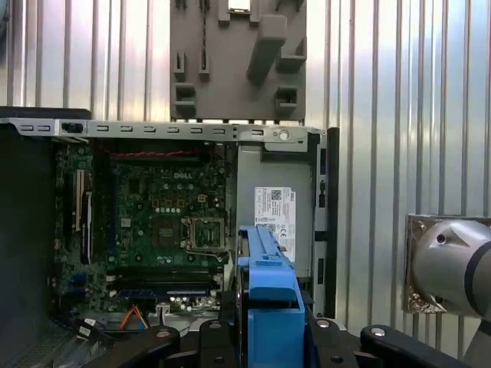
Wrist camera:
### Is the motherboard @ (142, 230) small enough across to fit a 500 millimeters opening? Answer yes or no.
yes

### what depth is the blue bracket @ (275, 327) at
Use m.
About 0.114 meters.

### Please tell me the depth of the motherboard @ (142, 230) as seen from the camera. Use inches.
Looks like 17.4 inches.

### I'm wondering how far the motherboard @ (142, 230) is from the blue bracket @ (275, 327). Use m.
Roughly 0.365 meters in a straight line.

